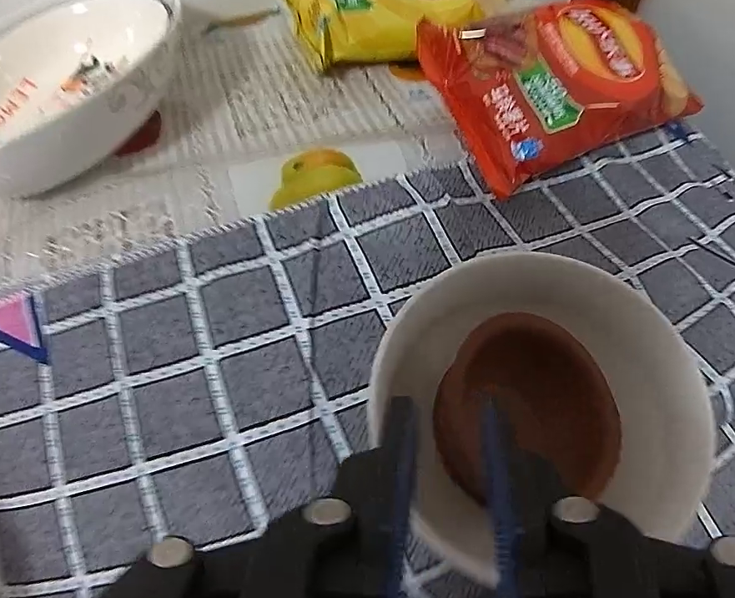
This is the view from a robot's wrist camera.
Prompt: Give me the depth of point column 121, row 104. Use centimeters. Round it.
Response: Point column 121, row 104 sits about 23cm away.

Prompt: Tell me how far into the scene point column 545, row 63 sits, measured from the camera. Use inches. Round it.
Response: It's about 10in away.

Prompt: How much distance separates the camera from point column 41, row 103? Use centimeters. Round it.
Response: Approximately 29cm.

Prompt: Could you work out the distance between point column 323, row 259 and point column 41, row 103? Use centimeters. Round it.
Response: Straight line: 25cm.

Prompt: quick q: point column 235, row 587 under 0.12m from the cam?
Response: Yes.

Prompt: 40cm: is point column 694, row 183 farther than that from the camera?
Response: No.

